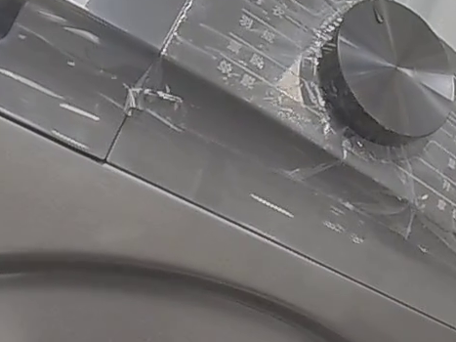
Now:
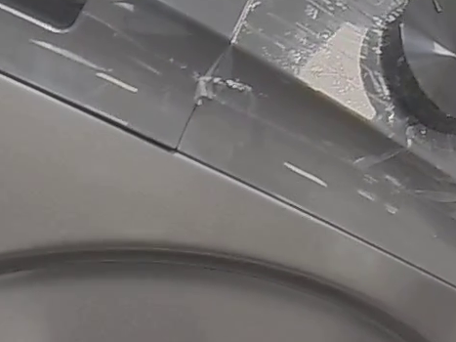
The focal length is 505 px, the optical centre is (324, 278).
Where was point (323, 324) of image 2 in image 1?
[260, 336]
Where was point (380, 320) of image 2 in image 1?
[318, 332]
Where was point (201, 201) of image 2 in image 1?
[133, 212]
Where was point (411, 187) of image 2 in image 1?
[349, 199]
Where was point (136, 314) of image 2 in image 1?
[70, 322]
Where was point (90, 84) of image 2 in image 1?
[24, 96]
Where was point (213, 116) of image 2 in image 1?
[143, 127]
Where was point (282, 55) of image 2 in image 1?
[213, 65]
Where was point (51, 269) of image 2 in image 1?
out of view
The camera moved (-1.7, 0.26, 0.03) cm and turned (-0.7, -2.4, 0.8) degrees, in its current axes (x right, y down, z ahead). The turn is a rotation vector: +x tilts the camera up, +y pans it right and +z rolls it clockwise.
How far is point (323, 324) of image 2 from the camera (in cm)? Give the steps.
Same point in image 1: (260, 336)
Lens distortion: small
Without the rotation = (260, 336) rotated by (0.7, 2.4, -0.8) degrees = (282, 330)
Disparity in x = 282 - 323 = -41 px
Pixels from centre = 282 - 324 = -42 px
Depth = (focal length · move right - pixels from centre · move ahead) / disparity = (505 · (-1.7) - (-42) · 0.03) / (-41) = (-858.5 - (-1.26)) / (-41) = -857.24 / (-41) = 20.9 cm
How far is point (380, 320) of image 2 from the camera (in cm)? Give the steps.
Same point in image 1: (318, 332)
Lens distortion: small
Without the rotation = (318, 332) rotated by (0.7, 2.4, -0.8) degrees = (340, 326)
Disparity in x = 340 - 380 = -40 px
Pixels from centre = 340 - 324 = 16 px
Depth = (focal length · move right - pixels from centre · move ahead) / disparity = (505 · (-1.7) - 16 · 0.03) / (-40) = (-858.5 - 0.48) / (-40) = -858.98 / (-40) = 21.5 cm
